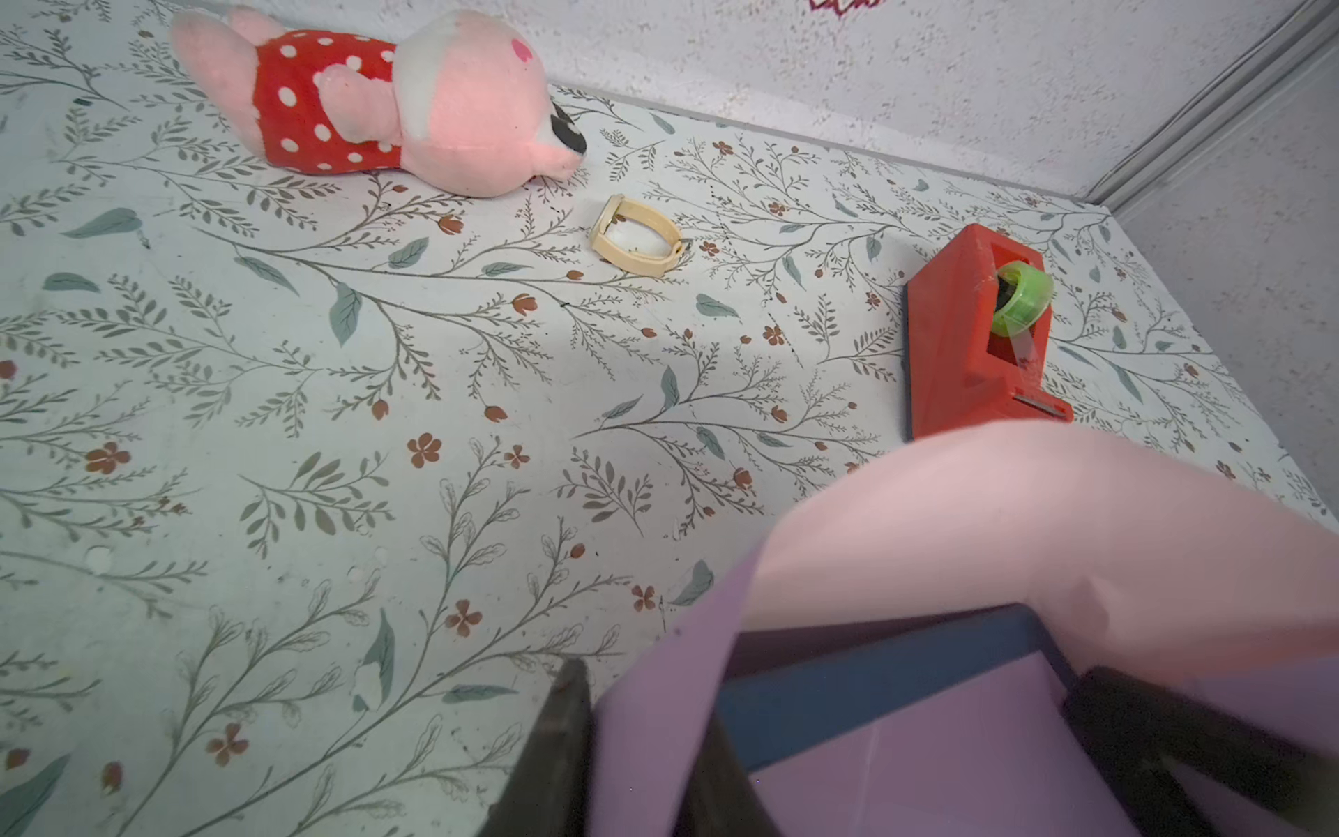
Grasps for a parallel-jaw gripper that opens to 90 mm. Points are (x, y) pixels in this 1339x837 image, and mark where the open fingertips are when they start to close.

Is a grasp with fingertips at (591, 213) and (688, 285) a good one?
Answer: Yes

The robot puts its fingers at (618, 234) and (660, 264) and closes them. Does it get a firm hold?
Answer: No

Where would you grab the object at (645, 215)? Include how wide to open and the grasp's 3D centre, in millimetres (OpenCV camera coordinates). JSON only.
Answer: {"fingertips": [[580, 227], [695, 271]], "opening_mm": 84, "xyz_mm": [5, -107, 325]}

